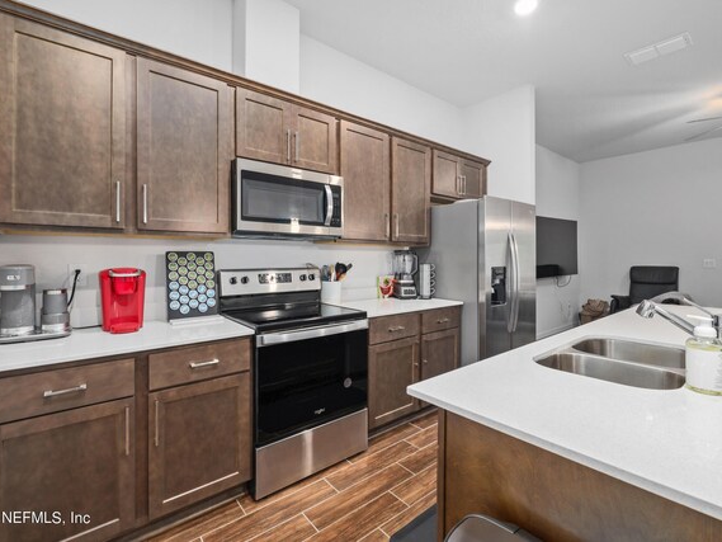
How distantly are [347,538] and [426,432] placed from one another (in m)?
1.14

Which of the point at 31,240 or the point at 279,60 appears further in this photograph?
the point at 279,60

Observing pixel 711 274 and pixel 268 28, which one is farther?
pixel 711 274

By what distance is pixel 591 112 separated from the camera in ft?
13.9

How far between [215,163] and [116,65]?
1.98ft

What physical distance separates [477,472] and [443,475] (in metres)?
0.12

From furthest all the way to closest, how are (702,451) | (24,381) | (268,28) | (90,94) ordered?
(268,28) → (90,94) → (24,381) → (702,451)

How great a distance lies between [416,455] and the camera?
2.32 metres

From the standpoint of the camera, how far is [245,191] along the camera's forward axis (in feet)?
6.81

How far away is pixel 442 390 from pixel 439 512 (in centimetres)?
37

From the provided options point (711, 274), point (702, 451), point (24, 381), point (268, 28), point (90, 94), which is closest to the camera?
point (702, 451)

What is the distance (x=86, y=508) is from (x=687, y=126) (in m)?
6.74

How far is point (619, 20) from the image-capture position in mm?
2649

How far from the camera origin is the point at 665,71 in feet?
10.9

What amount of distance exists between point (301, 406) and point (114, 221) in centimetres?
135

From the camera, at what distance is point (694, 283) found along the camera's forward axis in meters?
5.19

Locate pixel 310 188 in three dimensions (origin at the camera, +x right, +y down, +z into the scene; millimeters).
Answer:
(-341, -550, 2373)

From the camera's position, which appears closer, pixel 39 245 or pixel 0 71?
pixel 0 71

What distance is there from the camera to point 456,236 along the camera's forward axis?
3.10 meters

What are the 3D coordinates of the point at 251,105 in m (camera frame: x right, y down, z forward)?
(-0.66, -0.99, 2.14)

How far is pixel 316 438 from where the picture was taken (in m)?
2.06

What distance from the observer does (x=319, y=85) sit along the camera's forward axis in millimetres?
2923

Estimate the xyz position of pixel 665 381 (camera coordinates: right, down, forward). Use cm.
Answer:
(108, 39, 128)
